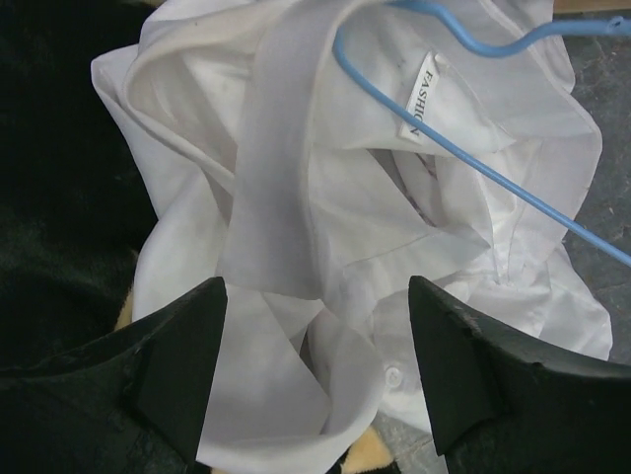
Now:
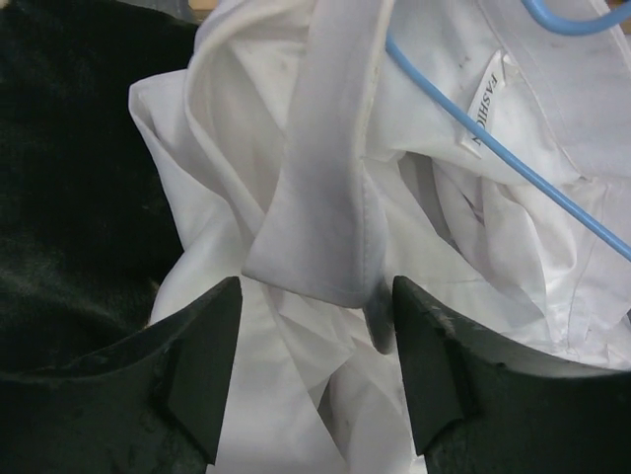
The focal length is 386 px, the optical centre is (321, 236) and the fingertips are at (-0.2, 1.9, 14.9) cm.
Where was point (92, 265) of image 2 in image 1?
[72, 234]
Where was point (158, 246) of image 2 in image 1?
[134, 215]
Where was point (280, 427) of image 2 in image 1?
[265, 371]
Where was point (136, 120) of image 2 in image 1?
[100, 94]
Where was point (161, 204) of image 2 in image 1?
[132, 175]
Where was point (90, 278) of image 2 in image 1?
[72, 247]
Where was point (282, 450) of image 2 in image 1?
[268, 389]
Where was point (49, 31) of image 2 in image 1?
[1, 9]
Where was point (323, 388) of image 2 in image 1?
[303, 335]
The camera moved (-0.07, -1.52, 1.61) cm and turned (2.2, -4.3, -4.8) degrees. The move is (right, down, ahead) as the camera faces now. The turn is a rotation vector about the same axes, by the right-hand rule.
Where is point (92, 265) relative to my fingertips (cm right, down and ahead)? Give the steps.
In image 1: (72, 234)
Lens distortion: small
Without the rotation = (72, 234) rotated by (-2.2, 4.3, 4.8) degrees = (112, 230)
Disparity in y = 230 - 265 = -35 px
Pixels from centre = 230 - 236 = -6 px
Depth = (focal length * move down - pixels from centre * move ahead) / disparity = (386 * (-1.52) - (-6) * 1.61) / (-35) = (-586.72 - (-9.66)) / (-35) = -577.06 / (-35) = 16.5 cm
Right of the camera = (x - centre x) * depth / focal length = (92 - 321) * 16.5 / 386 = -9.8 cm
Down from the camera = (y - centre y) * depth / focal length = (265 - 236) * 16.5 / 386 = 1.2 cm
From the fingertips = (right, down, depth) - fingertips = (-9.8, 1.2, 16.5) - (-0.2, 1.9, 14.9) = (-9.6, -0.7, 1.6) cm
If I closed now, would that point be between the fingertips? no
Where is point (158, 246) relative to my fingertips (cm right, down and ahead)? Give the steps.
In image 1: (134, 215)
Lens distortion: small
Without the rotation = (134, 215) rotated by (-2.2, 4.3, 4.8) degrees = (171, 216)
Disparity in y = 216 - 246 = -30 px
Pixels from centre = 216 - 236 = -20 px
Depth = (focal length * move down - pixels from centre * move ahead) / disparity = (386 * (-1.52) - (-20) * 1.61) / (-30) = (-586.72 - (-32.2)) / (-30) = -554.52 / (-30) = 18.5 cm
Right of the camera = (x - centre x) * depth / focal length = (158 - 321) * 18.5 / 386 = -7.8 cm
Down from the camera = (y - centre y) * depth / focal length = (246 - 236) * 18.5 / 386 = 0.5 cm
From the fingertips = (right, down, depth) - fingertips = (-7.8, 0.5, 18.5) - (-0.2, 1.9, 14.9) = (-7.6, -1.4, 3.6) cm
If I closed now, would that point be between the fingertips? no
